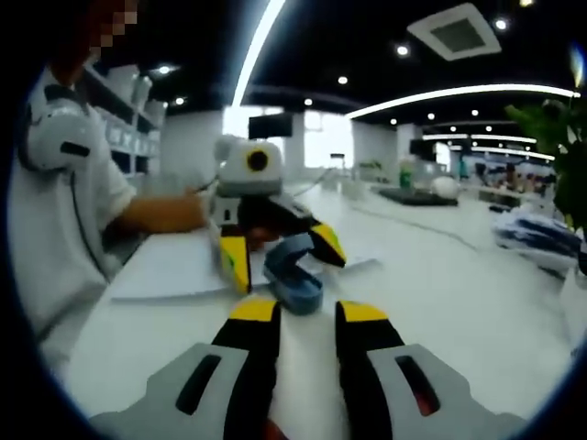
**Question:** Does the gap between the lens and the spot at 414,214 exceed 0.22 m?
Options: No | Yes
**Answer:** Yes

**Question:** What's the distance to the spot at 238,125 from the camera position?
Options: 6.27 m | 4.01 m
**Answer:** 4.01 m

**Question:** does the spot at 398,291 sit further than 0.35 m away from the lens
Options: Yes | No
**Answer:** No

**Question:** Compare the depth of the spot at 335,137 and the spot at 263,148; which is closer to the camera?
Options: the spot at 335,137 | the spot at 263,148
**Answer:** the spot at 263,148

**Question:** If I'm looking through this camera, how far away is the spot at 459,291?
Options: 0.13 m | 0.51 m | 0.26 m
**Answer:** 0.13 m

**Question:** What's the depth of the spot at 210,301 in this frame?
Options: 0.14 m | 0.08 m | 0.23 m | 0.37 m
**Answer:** 0.14 m

